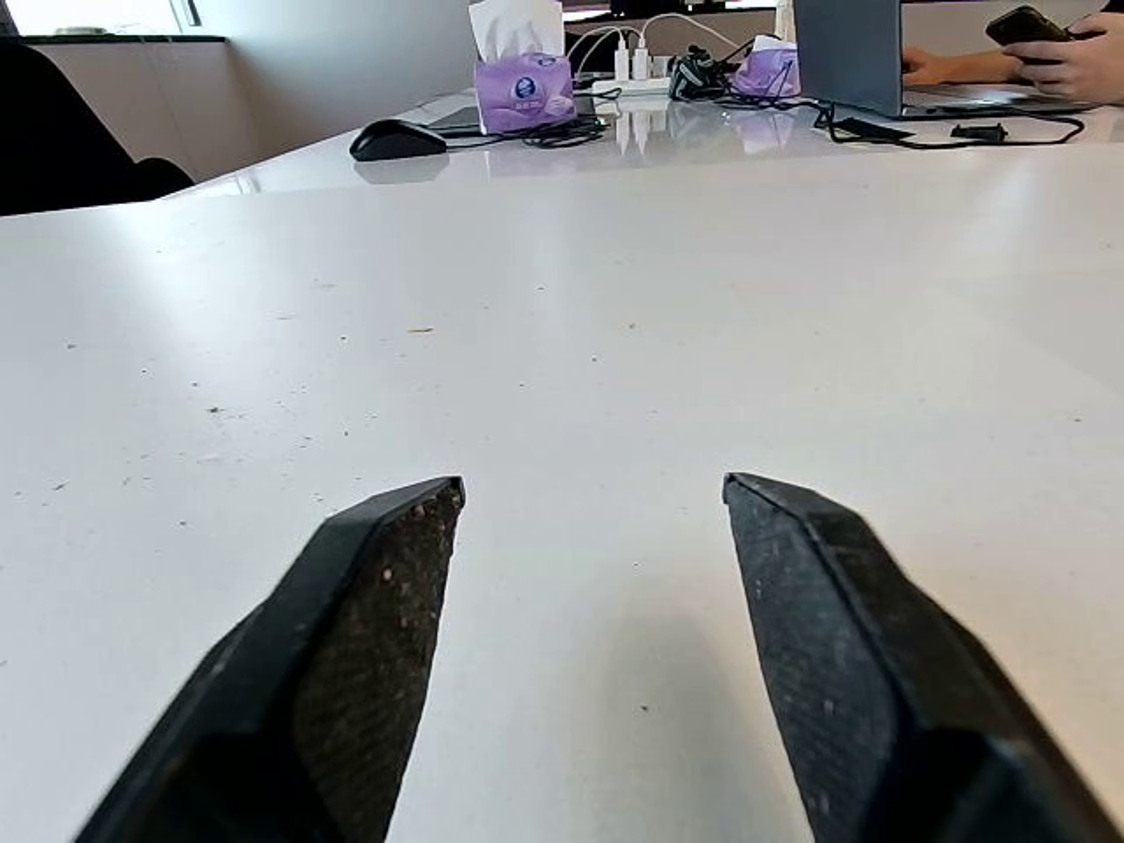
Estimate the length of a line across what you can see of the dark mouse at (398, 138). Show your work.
True size ≈ 9.8 cm
Endpoints: (352, 143), (442, 135)
Size in pixels = √((442 - 352)² + (143 - 135)²) = 90 px
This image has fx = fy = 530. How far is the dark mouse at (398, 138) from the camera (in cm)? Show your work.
Depth = focal length · true size / size in pixels = 530 · 9.8 / 90 = 57.7 cm
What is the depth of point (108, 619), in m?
0.126
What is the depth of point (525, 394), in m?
0.196
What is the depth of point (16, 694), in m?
0.110
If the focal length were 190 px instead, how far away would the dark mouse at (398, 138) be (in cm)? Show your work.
Depth = focal length · true size / size in pixels = 190 · 9.8 / 90 = 20.7 cm
